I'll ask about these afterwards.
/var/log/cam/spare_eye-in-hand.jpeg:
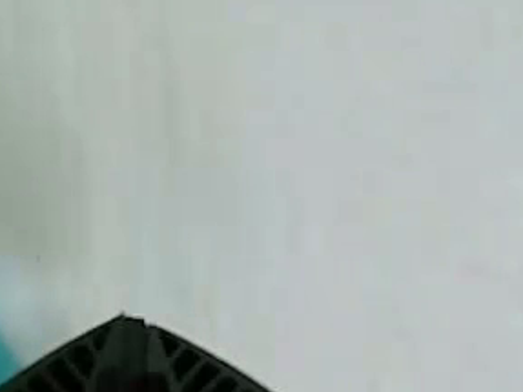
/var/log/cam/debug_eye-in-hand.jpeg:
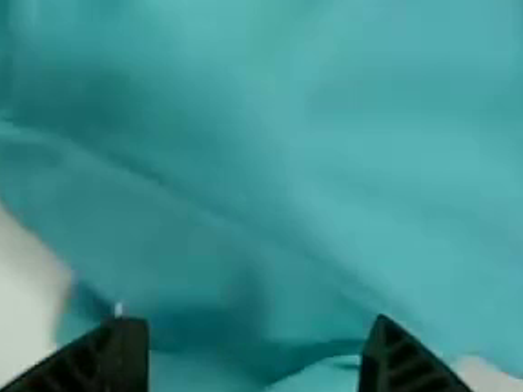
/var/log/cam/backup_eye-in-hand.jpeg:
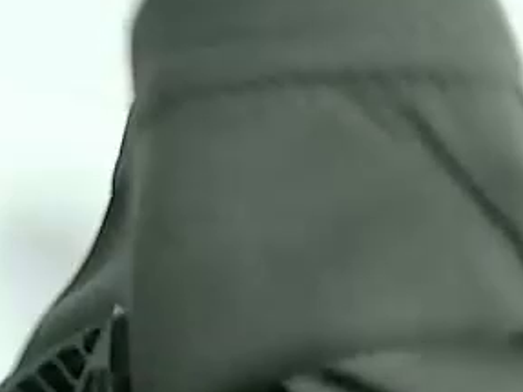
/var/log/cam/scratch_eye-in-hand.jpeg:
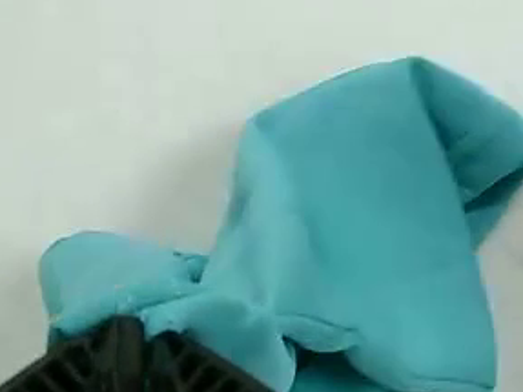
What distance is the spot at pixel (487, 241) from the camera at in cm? approximately 30.0 cm
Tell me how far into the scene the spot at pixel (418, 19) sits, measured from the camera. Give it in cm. approximately 31.8 cm
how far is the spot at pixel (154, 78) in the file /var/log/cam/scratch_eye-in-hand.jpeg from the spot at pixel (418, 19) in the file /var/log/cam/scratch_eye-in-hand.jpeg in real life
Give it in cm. approximately 10.5 cm
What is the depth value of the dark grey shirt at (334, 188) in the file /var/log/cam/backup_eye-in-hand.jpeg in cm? approximately 12.3 cm
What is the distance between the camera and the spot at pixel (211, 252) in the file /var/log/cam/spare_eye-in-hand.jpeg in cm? approximately 14.5 cm
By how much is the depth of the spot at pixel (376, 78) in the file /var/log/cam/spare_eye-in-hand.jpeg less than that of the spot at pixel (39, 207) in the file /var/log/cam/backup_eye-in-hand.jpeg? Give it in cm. 11.5 cm
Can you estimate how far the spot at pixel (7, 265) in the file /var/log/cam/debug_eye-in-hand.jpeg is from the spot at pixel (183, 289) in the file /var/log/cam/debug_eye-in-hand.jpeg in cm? approximately 6.3 cm
